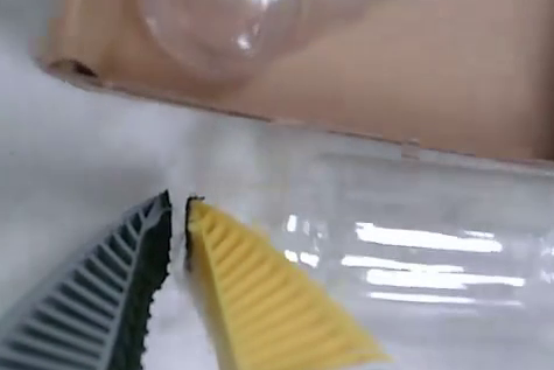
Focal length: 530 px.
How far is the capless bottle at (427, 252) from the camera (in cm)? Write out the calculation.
Real size ~ 5.1 cm
Edge pixels: (422, 335), (434, 162)
Size in the image = sqrt((434 - 422)**2 + (335 - 162)**2) = 173 px
Distance = focal length * real size / size in the image = 530 * 5.1 / 173 = 15.6 cm
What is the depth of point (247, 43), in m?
0.155
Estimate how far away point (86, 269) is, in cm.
10.4
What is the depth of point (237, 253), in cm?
11.2
